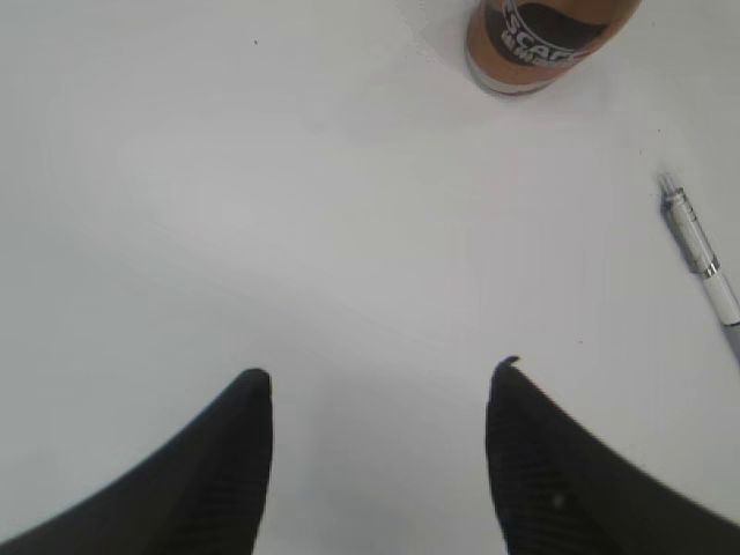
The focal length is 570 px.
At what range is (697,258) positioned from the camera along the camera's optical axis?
0.328 meters

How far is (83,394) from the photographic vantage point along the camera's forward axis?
0.932 ft

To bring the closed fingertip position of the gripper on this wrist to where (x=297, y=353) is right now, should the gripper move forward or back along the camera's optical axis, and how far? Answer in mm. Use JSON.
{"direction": "forward", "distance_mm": 179}

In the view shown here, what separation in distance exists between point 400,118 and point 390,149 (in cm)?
1.8

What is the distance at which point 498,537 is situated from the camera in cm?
31.2

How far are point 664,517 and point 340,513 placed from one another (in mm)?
259

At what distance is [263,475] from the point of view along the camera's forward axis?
11.1 centimetres

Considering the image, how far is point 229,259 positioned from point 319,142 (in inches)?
3.08

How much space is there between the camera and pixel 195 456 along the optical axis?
0.084 m

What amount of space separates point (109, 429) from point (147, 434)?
1.8 centimetres

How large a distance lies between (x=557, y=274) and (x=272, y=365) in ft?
0.544

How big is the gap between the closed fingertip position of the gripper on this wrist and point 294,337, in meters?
0.184

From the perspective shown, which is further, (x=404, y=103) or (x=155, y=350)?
(x=404, y=103)

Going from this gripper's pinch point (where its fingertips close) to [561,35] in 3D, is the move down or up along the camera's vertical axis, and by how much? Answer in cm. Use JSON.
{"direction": "up", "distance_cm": 12.7}

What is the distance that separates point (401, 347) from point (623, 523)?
241 millimetres

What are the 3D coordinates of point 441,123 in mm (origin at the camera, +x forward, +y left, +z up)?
(315, -39, 75)

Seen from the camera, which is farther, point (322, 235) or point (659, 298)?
point (659, 298)

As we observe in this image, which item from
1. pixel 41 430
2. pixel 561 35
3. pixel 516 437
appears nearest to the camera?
pixel 516 437

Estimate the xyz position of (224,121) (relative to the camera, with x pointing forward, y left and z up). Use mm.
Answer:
(298, 76, 71)

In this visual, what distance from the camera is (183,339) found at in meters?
0.292

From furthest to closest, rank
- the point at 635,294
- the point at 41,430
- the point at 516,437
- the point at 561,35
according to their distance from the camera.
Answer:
the point at 635,294 > the point at 41,430 > the point at 561,35 > the point at 516,437

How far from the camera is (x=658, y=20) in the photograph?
0.336 meters

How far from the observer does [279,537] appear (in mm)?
296

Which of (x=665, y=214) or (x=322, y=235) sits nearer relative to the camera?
(x=322, y=235)

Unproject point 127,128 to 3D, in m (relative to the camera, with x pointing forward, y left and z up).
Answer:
(0.291, 0.123, 0.066)

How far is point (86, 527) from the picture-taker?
66 millimetres

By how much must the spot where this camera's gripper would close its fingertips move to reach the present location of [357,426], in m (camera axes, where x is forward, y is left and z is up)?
(0.183, 0.009, -0.057)
